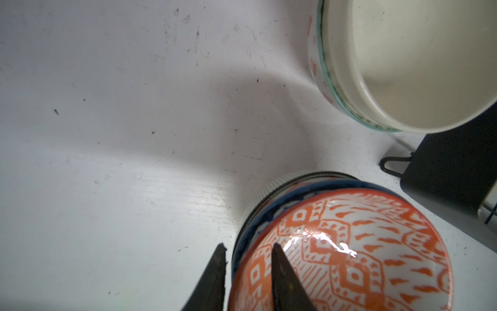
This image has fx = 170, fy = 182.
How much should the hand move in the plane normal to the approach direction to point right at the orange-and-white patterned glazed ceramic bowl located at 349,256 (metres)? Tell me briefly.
It's 0.070 metres to the right and 0.024 metres down.

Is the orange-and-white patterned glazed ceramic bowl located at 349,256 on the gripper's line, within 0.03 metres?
no

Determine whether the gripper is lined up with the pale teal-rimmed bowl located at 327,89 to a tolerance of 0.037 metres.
no

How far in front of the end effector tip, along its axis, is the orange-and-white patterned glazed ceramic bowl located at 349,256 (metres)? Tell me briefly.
0.014 metres from the fingertips.

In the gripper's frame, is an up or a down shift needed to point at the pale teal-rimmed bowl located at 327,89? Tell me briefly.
Shift up.

